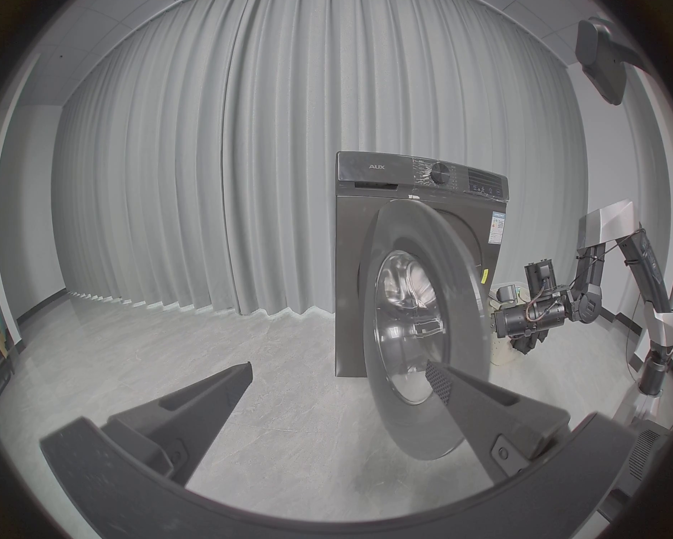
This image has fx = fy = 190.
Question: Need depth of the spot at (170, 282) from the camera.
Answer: That's 110.1cm.

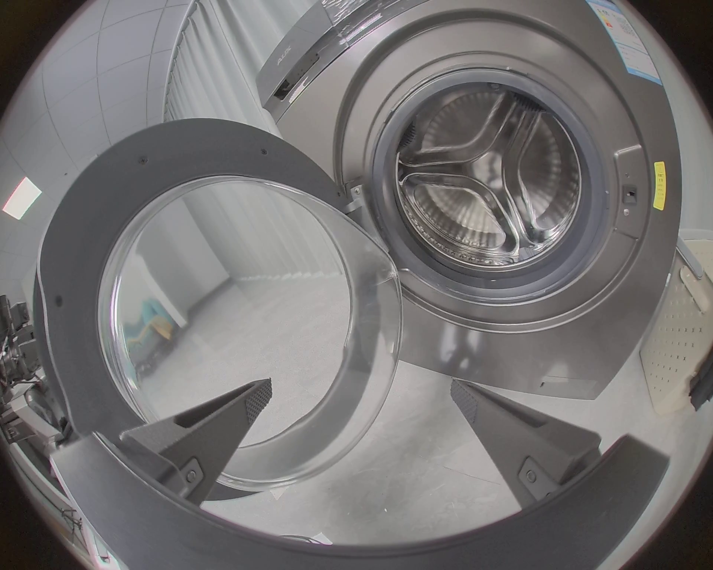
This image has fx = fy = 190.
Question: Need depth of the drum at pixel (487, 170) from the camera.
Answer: That's 36.5cm.

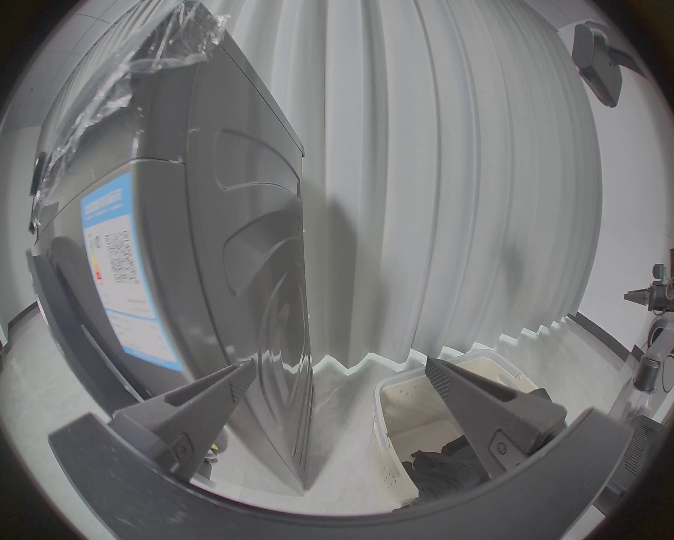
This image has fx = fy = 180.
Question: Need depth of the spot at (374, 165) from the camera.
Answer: That's 52.3cm.

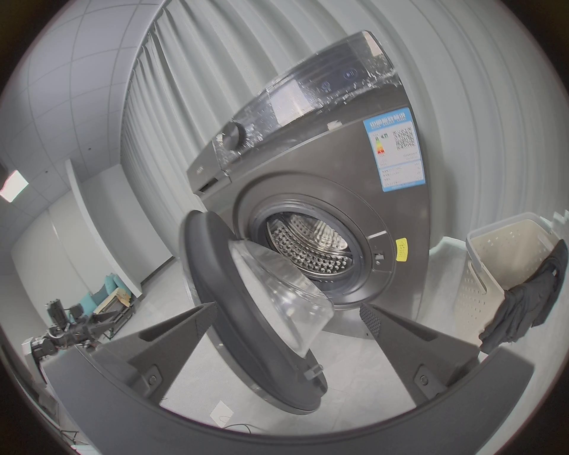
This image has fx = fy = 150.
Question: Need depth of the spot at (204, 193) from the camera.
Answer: That's 45.5cm.

